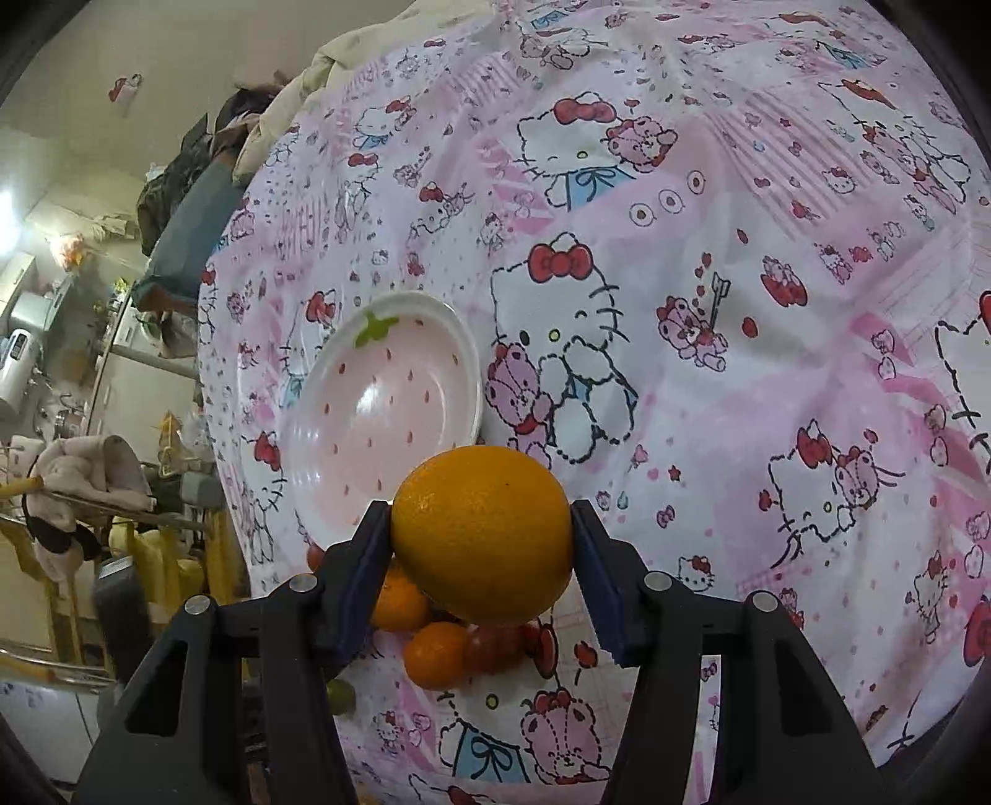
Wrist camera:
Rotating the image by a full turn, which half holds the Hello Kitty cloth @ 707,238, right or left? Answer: right
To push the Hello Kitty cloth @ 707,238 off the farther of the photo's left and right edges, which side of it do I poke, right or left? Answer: right
